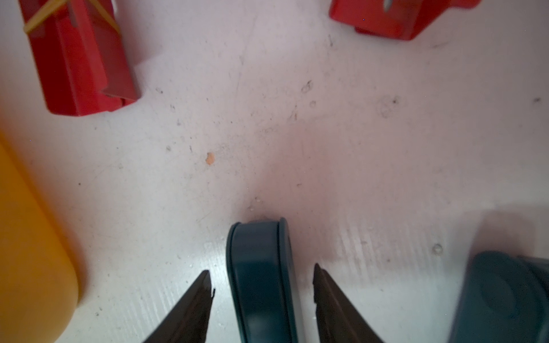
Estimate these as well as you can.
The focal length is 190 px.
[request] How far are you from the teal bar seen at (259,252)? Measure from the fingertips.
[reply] Approximately 0.9 inches
